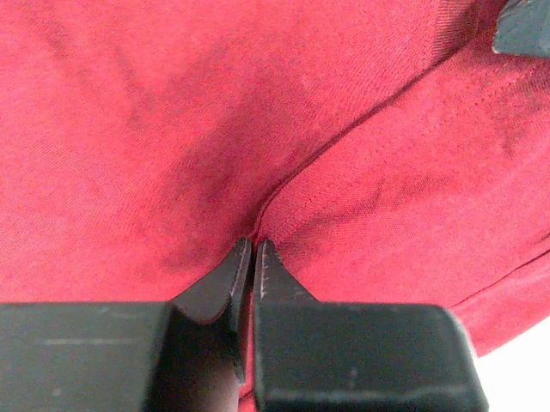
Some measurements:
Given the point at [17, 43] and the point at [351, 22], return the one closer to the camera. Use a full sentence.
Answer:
In this photo, of the point at [17, 43] and the point at [351, 22], the one closer to the camera is the point at [17, 43].
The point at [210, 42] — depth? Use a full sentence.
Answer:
The z-distance from the camera to the point at [210, 42] is 11.3 centimetres.
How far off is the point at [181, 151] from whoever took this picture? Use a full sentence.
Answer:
The point at [181, 151] has a depth from the camera of 12.7 centimetres.
